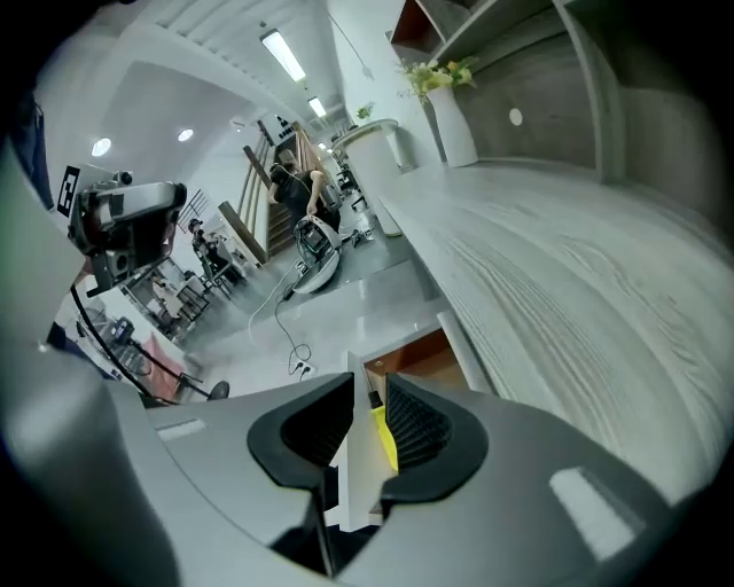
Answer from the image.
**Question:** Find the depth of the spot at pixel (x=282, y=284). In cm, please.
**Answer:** 158.6

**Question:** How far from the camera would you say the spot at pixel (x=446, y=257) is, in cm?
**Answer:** 13.9

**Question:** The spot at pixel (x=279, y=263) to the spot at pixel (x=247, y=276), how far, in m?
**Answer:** 0.973

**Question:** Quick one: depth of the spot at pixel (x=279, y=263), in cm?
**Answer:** 240.3

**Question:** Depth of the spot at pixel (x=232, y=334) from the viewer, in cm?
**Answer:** 131.7

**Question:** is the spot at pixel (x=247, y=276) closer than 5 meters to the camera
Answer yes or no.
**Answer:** yes

